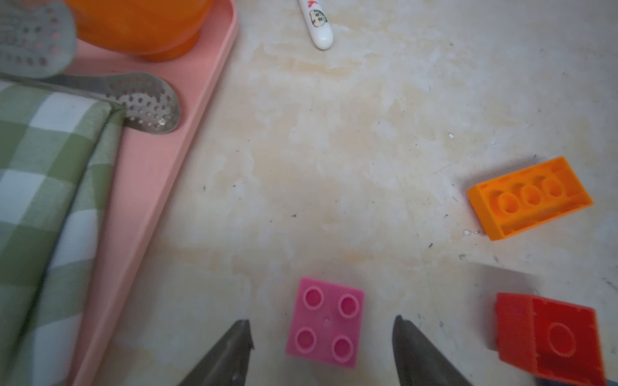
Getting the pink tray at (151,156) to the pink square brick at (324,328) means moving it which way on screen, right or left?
Right
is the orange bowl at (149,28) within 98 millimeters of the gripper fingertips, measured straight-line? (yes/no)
No
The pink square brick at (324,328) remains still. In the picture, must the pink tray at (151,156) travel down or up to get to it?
Down
